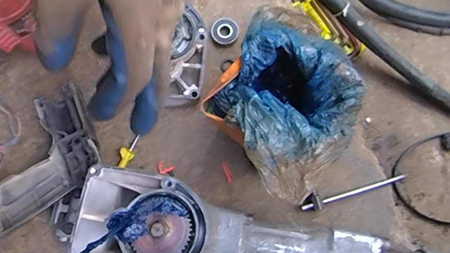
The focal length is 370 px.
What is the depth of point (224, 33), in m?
0.42
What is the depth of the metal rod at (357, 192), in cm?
39.1
